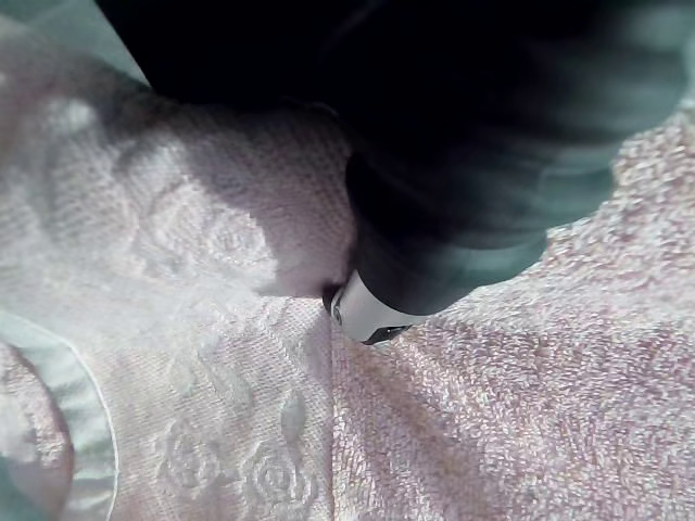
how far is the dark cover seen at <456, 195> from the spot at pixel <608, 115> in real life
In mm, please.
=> about 24mm
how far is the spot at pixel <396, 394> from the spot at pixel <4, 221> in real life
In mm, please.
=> about 148mm
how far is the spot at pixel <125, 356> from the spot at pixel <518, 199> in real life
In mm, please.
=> about 161mm
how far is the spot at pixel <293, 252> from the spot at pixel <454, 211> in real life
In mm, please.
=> about 60mm
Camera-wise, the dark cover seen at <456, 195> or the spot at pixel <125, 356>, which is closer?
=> the dark cover seen at <456, 195>
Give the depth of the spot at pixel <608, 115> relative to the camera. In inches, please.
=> about 1.9in
